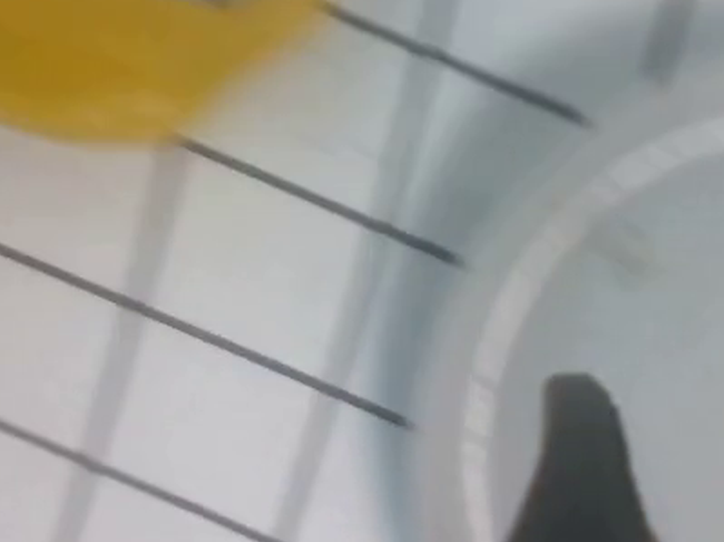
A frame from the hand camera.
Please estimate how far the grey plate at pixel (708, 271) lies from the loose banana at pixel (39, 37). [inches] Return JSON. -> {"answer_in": 6.4}
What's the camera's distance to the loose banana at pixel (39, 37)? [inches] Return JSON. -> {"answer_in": 10.2}
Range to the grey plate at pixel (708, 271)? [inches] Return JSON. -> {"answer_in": 9.8}
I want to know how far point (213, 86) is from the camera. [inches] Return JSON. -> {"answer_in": 10.1}
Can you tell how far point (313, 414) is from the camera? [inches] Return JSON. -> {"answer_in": 10.7}
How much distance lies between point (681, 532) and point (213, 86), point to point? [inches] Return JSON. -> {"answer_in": 5.9}
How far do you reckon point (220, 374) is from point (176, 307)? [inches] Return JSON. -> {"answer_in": 0.8}
